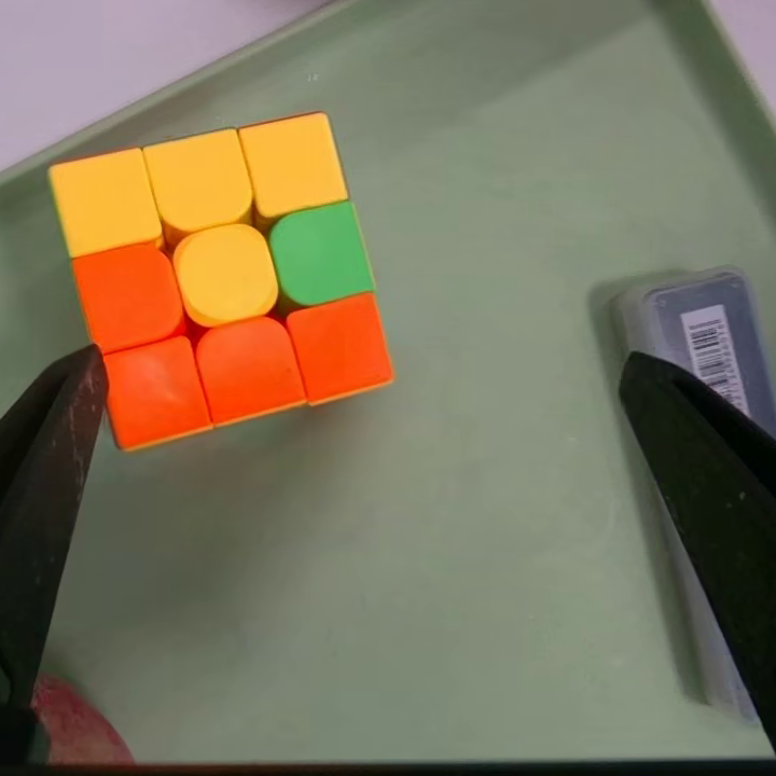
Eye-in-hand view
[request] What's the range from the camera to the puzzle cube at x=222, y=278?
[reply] Estimated at 0.133 m.
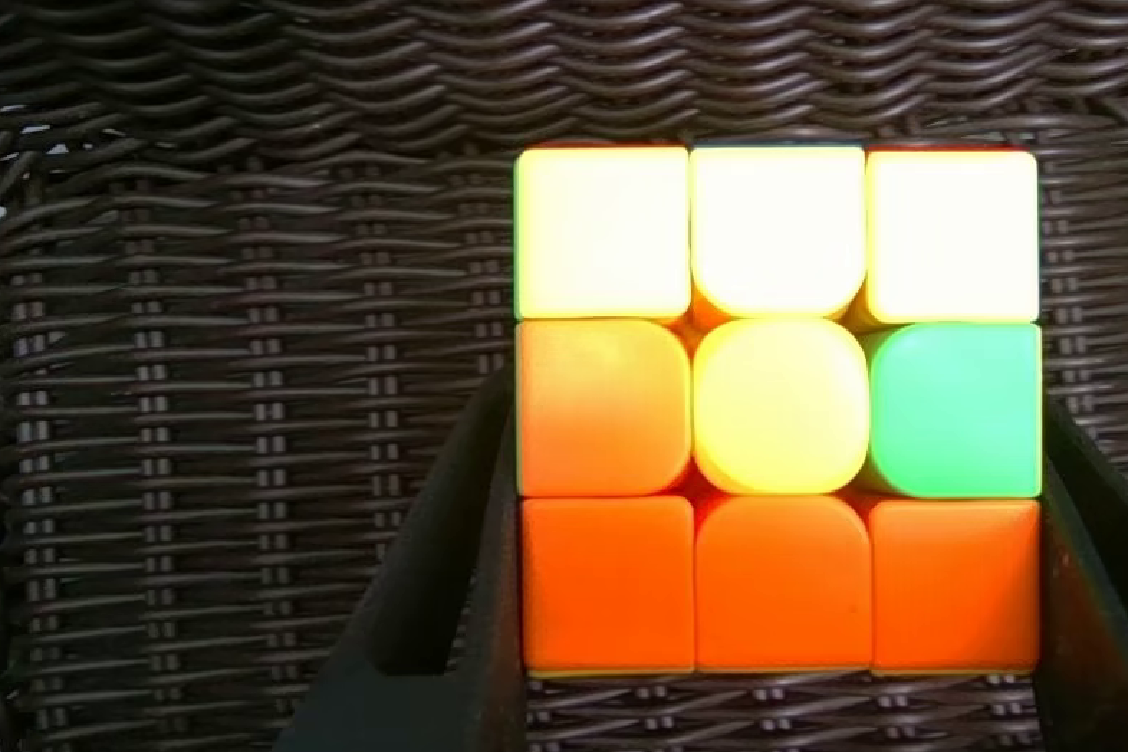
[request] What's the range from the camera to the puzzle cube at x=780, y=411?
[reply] Estimated at 0.107 m.
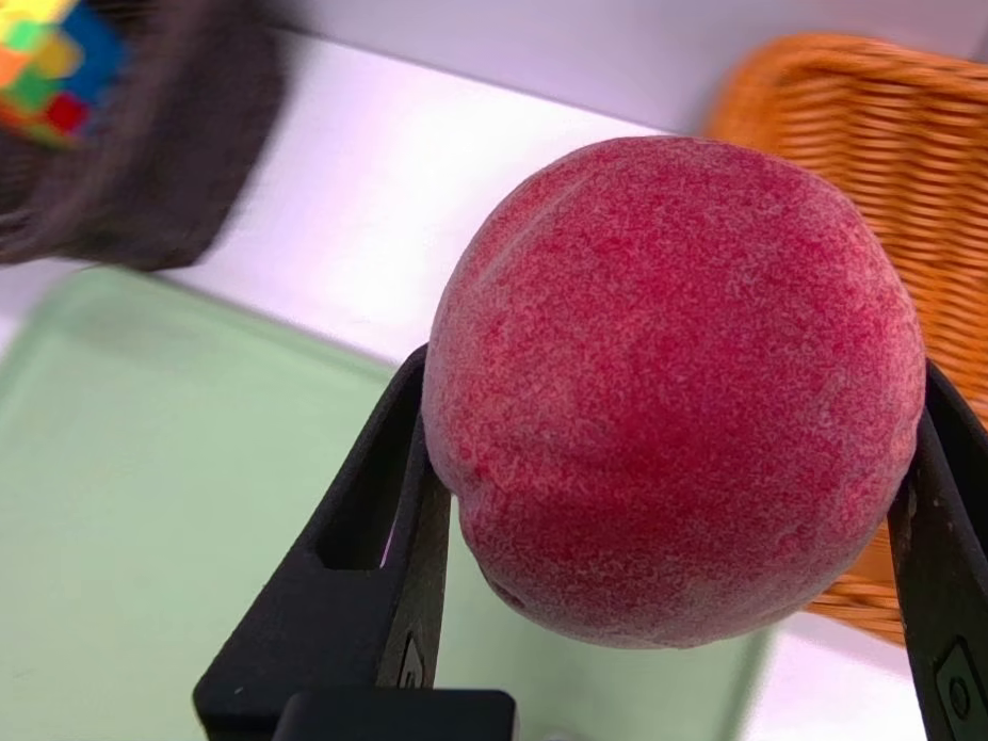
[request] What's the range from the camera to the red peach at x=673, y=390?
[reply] Estimated at 0.075 m.
